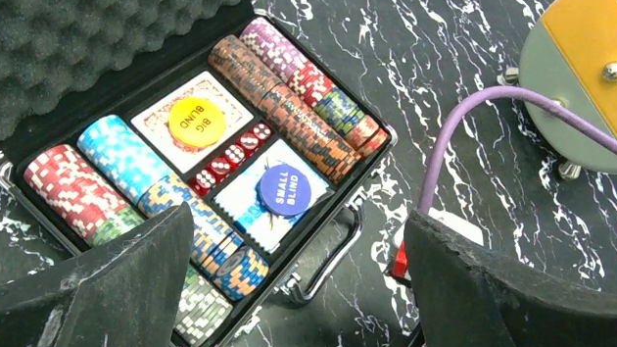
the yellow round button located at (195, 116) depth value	37 cm
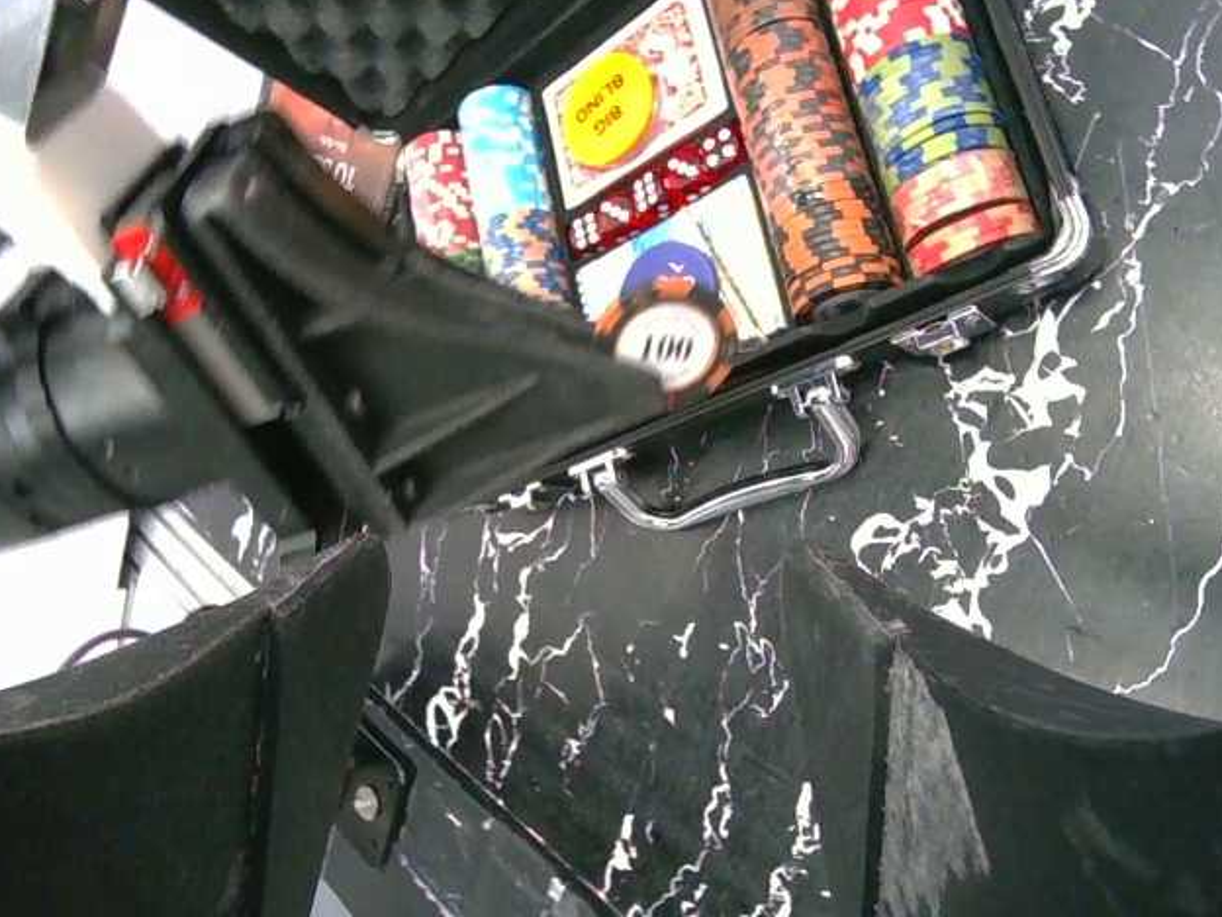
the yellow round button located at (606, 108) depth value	37 cm
